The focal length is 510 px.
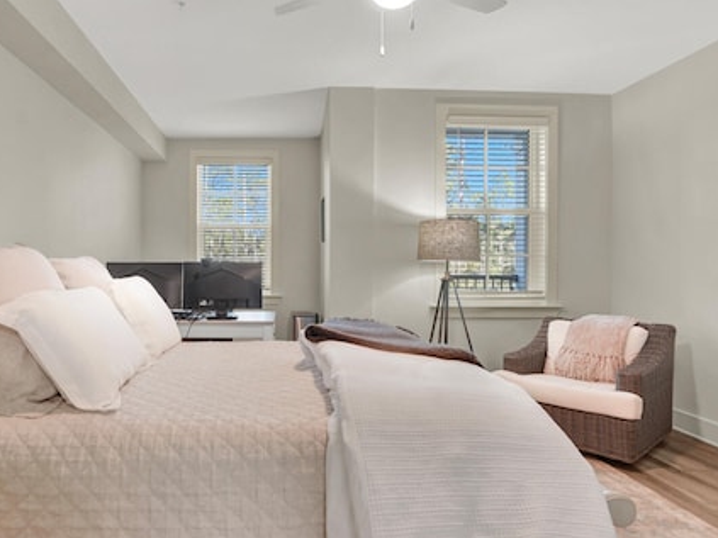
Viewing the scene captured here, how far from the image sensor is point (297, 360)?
85.0 inches

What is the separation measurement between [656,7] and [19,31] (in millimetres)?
3276

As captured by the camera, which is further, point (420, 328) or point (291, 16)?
point (420, 328)

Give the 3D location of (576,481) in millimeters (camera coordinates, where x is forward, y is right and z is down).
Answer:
(1262, 487, 486)

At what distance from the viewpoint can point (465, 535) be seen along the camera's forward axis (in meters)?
1.14

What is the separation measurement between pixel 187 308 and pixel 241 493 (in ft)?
8.37

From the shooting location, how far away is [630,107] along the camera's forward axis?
4284 millimetres

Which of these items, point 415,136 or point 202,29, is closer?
point 202,29

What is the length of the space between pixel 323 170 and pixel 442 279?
5.27 ft

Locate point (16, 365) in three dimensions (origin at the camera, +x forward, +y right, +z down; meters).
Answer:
(1.27, -0.93, 0.26)

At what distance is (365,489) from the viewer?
1.13 metres

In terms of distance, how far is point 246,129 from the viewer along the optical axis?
16.7 ft

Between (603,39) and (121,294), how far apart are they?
321 centimetres

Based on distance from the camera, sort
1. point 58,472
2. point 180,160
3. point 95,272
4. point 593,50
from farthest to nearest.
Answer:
1. point 180,160
2. point 593,50
3. point 95,272
4. point 58,472

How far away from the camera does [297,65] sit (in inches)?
138

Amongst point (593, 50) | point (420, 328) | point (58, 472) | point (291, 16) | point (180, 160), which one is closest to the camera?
point (58, 472)

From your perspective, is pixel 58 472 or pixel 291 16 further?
pixel 291 16

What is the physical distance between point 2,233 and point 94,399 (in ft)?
5.11

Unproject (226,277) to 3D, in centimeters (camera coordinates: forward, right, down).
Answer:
(357, -96, 6)

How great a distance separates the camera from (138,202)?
5.09 metres

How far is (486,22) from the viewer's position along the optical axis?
3.05 meters

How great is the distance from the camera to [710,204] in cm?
359

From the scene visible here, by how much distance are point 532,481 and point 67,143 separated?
3.24m
